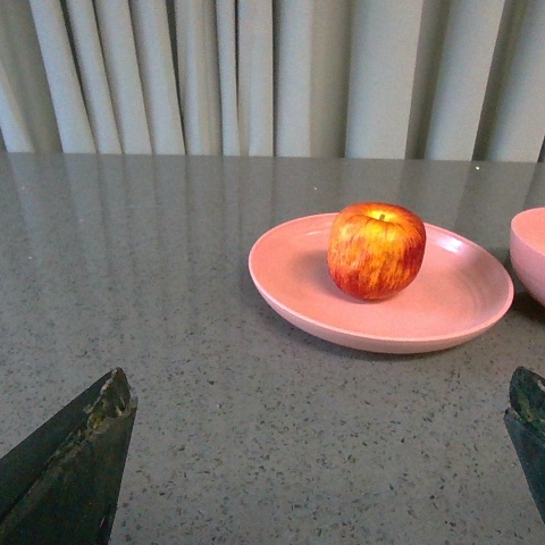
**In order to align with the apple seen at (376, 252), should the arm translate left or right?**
right

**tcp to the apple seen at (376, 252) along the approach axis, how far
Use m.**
0.196 meters

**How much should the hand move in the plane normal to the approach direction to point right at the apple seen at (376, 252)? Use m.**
right 0.062 meters; down 0.068 meters

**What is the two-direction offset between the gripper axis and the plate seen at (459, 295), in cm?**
right 13.7 centimeters; down 11.7 centimeters

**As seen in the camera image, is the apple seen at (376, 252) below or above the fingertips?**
above

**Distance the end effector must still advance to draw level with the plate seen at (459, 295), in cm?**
21.9 centimeters

